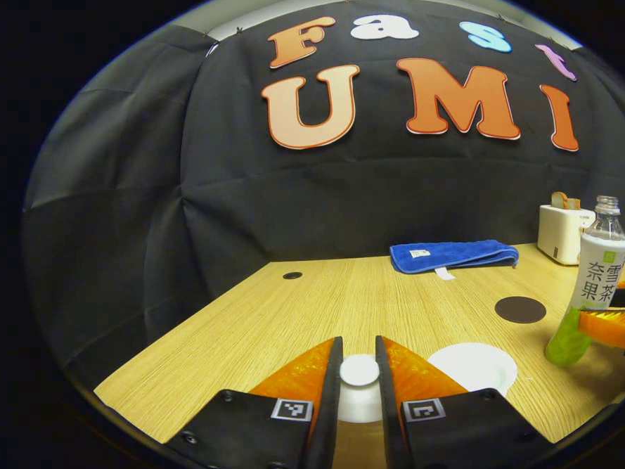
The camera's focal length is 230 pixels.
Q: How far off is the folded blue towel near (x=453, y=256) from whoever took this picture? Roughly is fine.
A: 505 mm.
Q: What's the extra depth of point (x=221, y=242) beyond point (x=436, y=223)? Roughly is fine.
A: 155 mm.
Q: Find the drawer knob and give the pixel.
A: I can't see the drawer knob here.
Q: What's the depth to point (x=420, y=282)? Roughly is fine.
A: 466 mm.
